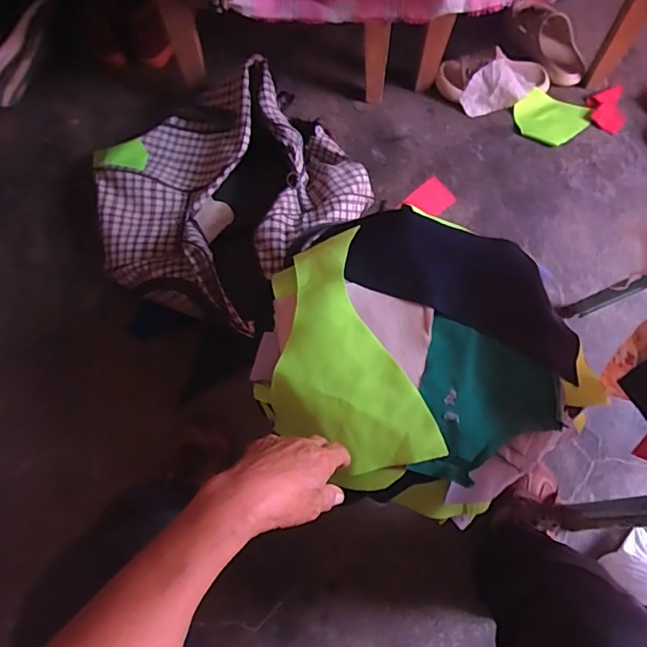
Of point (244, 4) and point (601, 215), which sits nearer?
point (244, 4)

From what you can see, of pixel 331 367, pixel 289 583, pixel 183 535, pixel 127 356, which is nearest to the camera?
pixel 183 535

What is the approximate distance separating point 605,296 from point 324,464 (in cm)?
59.6

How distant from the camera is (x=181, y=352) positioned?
81.7 cm

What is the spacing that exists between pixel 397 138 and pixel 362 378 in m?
0.601

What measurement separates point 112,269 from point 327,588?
582 millimetres

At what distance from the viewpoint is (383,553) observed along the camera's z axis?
28.73 inches

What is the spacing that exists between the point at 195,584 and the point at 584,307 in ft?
2.340

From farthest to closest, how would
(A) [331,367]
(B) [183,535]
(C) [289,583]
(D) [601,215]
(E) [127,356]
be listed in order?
(D) [601,215] → (E) [127,356] → (C) [289,583] → (A) [331,367] → (B) [183,535]

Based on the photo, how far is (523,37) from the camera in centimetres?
97.4

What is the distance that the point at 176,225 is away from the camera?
0.807 m

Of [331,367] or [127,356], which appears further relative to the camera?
[127,356]

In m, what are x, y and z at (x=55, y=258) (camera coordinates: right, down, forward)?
(-0.423, -0.103, 0.778)

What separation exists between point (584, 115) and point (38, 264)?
39.37 inches

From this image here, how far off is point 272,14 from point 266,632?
2.988ft

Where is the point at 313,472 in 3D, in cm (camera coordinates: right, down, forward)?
(-0.8, 11.7, 38.7)

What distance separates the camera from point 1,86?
2.661 feet

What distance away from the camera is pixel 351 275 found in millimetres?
526

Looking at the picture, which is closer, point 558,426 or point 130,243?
point 558,426

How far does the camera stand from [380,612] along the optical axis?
71.4 cm

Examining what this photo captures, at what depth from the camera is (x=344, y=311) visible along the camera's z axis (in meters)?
0.510

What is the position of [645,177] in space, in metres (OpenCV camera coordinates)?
(0.605, -0.274, 0.928)

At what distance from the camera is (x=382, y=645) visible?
0.700 meters
